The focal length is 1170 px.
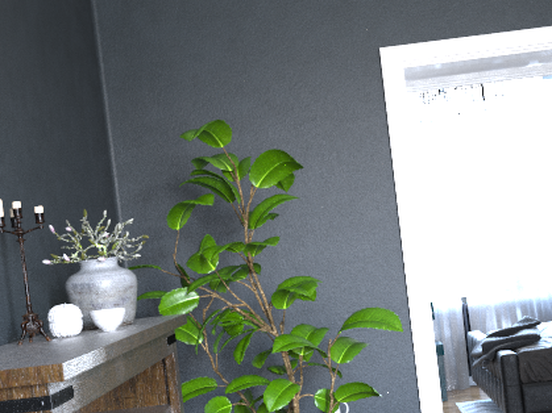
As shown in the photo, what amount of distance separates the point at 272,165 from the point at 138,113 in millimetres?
1424

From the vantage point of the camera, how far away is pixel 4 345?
353 centimetres

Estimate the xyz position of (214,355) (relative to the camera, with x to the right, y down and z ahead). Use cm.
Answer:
(-30, 73, 568)

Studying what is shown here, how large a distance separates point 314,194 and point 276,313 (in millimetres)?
611

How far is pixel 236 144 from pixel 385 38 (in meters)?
0.88

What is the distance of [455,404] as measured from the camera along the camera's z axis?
364 inches

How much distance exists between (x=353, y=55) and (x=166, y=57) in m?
0.91

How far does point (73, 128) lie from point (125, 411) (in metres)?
1.38

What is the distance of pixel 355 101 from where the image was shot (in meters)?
5.68

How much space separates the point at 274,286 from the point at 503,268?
483cm

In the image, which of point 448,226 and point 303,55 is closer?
point 303,55

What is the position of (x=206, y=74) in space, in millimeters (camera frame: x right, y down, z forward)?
(-339, -639, 5732)

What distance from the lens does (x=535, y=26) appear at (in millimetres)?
5646

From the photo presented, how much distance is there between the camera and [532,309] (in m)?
10.1

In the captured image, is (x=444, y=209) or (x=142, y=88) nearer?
(x=142, y=88)

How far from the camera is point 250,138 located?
18.7ft

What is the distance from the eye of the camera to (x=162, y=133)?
5.74 m

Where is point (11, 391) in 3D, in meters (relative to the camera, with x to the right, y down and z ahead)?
(-0.57, 0.40, 2.50)

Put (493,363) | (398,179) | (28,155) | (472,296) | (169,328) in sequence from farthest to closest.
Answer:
(472,296) > (493,363) > (398,179) > (28,155) > (169,328)

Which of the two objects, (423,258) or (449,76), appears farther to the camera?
(449,76)

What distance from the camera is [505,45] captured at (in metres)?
5.61

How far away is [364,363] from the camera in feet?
18.5

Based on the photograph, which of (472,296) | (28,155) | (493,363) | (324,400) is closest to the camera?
(28,155)
